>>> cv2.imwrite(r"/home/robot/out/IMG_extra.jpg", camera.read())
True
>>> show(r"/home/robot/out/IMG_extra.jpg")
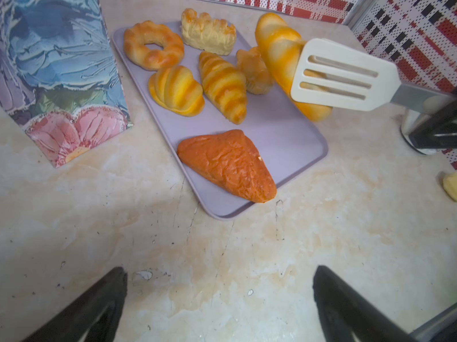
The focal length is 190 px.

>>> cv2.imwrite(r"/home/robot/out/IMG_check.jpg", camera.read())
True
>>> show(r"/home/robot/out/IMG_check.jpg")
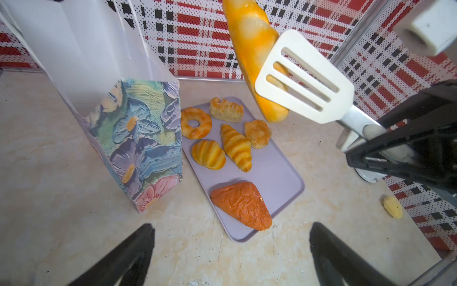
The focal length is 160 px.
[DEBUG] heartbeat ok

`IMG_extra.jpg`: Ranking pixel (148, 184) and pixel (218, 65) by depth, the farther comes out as pixel (218, 65).
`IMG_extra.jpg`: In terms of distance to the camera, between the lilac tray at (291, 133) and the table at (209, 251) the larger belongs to the lilac tray.
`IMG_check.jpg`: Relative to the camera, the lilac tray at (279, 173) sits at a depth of 0.471 meters.
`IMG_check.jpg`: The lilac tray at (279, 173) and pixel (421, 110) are 0.345 meters apart.
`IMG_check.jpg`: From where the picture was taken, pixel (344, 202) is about 0.481 meters away.
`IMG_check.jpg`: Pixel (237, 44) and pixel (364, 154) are 0.152 meters apart.
